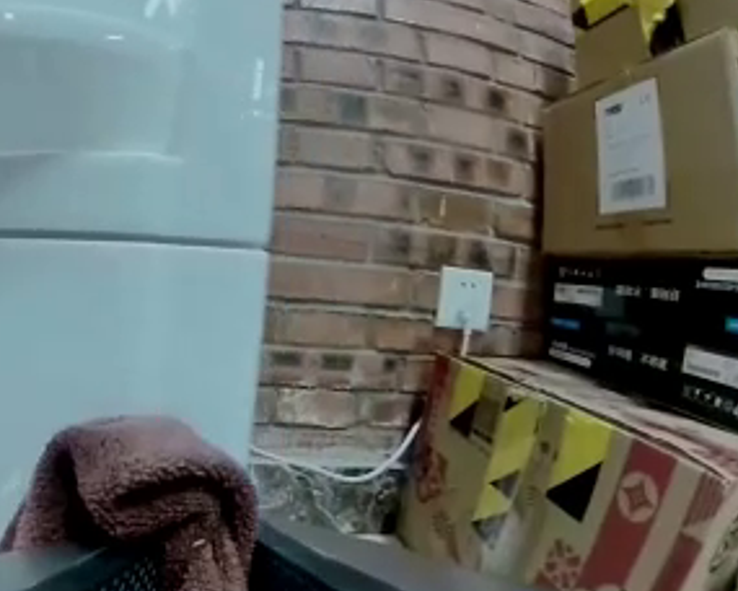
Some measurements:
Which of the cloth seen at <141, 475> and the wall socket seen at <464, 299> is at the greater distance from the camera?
wall socket
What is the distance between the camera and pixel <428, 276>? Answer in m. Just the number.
0.595
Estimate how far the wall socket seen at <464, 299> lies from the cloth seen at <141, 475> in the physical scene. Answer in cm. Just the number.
57.6
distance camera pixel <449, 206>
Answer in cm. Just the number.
60.0
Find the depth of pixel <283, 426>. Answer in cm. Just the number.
54.0
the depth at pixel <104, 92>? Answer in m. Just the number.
0.085
